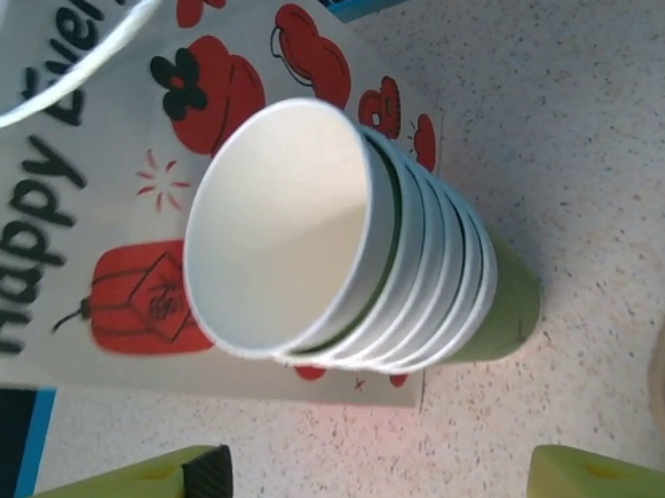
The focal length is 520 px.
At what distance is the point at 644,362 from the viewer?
256mm

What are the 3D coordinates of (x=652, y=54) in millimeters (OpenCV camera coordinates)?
(185, -113, 293)

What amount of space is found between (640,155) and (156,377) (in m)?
0.272

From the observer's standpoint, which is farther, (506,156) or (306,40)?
(506,156)

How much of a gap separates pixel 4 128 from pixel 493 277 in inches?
7.06

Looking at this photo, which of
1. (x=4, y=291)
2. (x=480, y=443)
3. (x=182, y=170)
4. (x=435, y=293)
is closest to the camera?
(x=4, y=291)

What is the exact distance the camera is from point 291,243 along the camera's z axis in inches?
8.32

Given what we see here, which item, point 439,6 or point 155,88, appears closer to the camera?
point 155,88

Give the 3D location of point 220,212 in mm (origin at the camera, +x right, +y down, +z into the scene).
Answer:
(-43, -14, 209)

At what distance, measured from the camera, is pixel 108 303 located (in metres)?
0.184

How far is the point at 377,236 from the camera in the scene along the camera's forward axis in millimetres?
154

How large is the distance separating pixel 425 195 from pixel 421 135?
0.186 m

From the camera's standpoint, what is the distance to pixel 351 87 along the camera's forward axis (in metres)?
0.300

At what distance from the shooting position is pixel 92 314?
18.0 centimetres

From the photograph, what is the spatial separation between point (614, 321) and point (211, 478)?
25.4 cm

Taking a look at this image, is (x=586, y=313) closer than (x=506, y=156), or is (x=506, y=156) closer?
(x=586, y=313)

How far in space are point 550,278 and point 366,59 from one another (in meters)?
0.168

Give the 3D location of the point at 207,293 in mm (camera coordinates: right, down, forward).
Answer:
(-46, 17, 198)

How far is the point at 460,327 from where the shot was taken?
0.208 meters

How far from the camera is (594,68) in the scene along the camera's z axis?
1.030 ft

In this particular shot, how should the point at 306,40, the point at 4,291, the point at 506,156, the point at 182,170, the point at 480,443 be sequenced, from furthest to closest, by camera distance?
the point at 506,156 → the point at 480,443 → the point at 306,40 → the point at 182,170 → the point at 4,291

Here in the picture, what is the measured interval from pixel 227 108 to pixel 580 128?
211 millimetres

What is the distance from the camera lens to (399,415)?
0.342m
